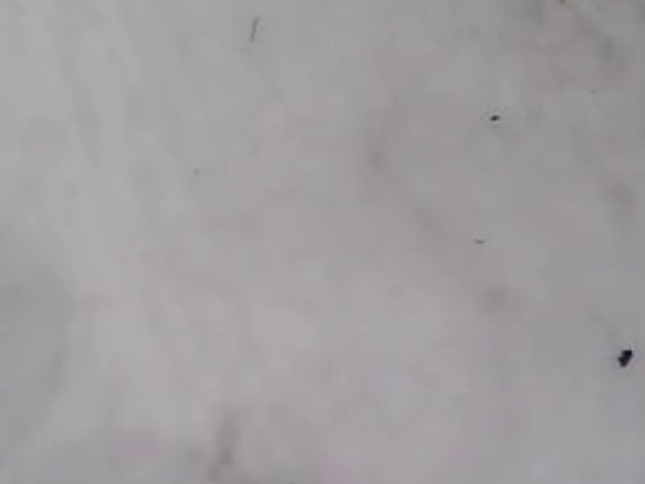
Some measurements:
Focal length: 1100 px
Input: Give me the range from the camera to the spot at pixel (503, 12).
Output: 10 in
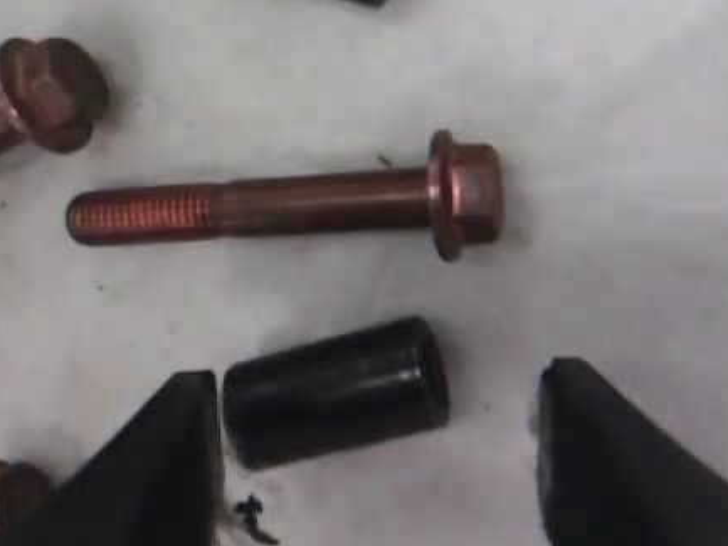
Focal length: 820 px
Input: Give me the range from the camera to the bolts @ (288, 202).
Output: 5 in
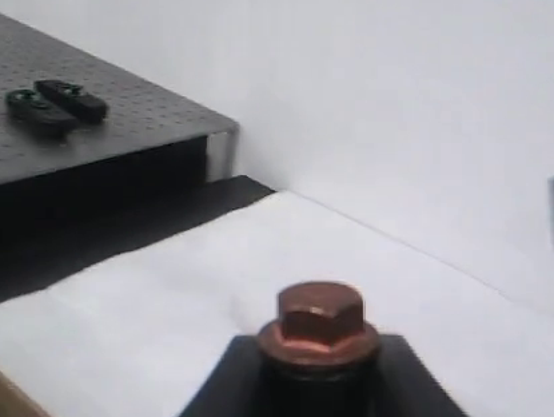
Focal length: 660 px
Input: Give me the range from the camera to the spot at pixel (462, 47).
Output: 26 in
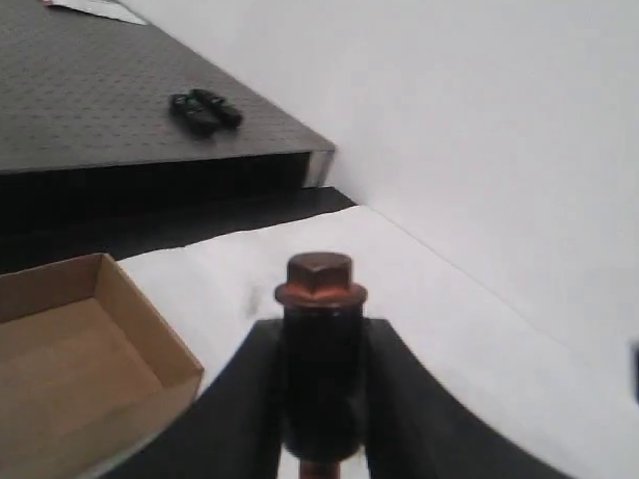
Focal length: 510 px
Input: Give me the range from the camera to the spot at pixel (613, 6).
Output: 22 in
